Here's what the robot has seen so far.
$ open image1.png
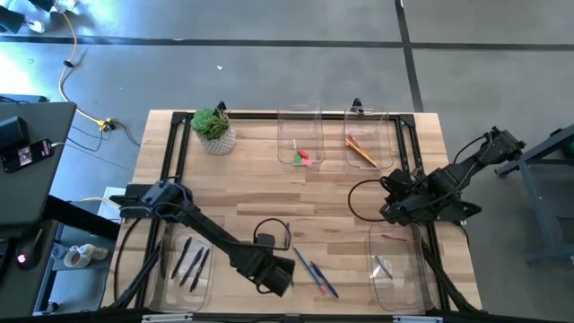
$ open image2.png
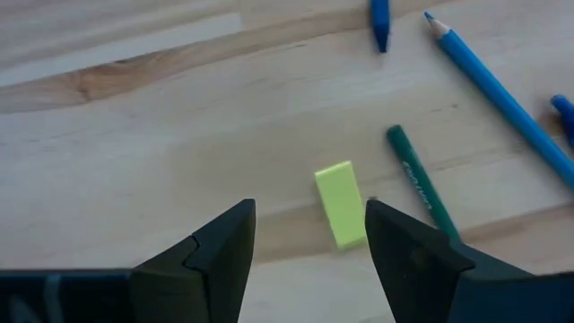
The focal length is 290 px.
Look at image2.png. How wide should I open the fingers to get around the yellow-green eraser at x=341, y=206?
2 cm.
